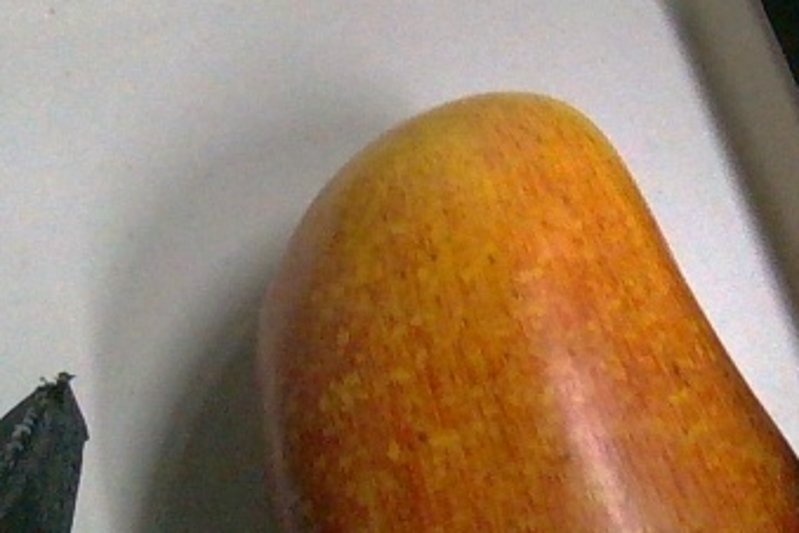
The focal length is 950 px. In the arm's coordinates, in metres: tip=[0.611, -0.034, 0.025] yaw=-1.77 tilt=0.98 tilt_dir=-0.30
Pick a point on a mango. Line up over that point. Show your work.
Mango: pixel (571, 446)
Spot straight below the gripper: (463, 417)
Offset right in the image ≈ 0.005 m
Offset up in the image ≈ -0.006 m
Image right, in the arm's axes = (cos(yaw), sin(yaw)) = (cos(-1.77), sin(-1.77)) = (-0.198, -0.980)
Image up, in the arm's axes = (-sin(yaw), cos(yaw)) = (0.980, -0.198)
Move = offset right · image right + offset up · image up = 0.005 · (-0.198, -0.980) + (-0.006) · (0.980, -0.198) = (-0.007, -0.004) m
Target = tip + move = (0.611, -0.034) + (-0.007, -0.004) = (0.604, -0.038) m
Distance to move = √((-0.007)² + (-0.004)²) = 0.008 m
Already lined up (within 0.02 m)? 0.008 < 0.02, so yes
